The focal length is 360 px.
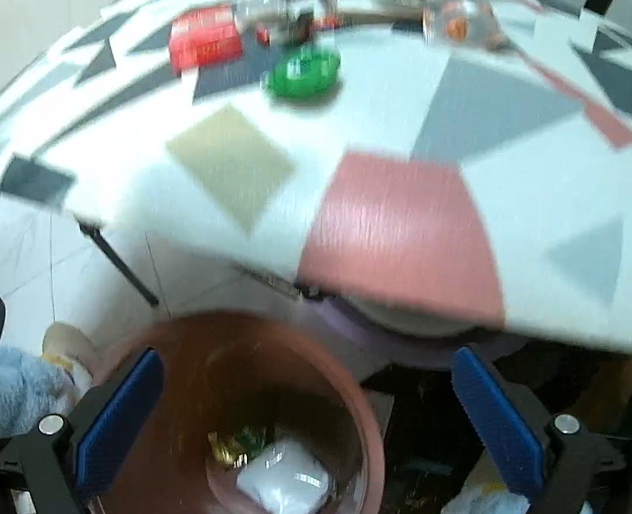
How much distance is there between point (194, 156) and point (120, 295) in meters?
0.667

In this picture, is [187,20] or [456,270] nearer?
[456,270]

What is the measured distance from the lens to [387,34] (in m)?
0.254

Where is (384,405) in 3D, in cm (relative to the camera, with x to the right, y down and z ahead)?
(10.0, 21.6, 48.9)

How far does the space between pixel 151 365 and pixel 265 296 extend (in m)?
0.602

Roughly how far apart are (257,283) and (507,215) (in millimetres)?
613

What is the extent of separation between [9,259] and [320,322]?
96.3 cm

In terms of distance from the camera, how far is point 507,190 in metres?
0.150

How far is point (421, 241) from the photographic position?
14.1 cm

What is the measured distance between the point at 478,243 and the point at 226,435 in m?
0.448

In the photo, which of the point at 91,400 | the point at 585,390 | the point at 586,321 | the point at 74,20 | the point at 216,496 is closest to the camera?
the point at 91,400

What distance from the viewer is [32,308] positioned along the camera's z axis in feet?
2.330

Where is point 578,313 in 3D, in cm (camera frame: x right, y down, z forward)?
(10.8, 2.4, 11.8)

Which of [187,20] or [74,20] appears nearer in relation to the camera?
[187,20]

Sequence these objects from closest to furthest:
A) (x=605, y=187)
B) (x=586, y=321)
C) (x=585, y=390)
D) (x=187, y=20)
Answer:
(x=586, y=321), (x=605, y=187), (x=187, y=20), (x=585, y=390)

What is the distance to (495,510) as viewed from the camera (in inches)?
10.18

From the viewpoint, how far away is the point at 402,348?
1.434ft

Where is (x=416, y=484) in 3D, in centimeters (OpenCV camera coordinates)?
(16.1, 36.3, 47.7)

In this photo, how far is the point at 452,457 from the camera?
49.1 centimetres

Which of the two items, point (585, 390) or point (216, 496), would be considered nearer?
point (216, 496)

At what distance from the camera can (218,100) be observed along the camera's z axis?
210 mm

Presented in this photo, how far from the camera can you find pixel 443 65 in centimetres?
21.8

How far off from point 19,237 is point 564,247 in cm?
126.8
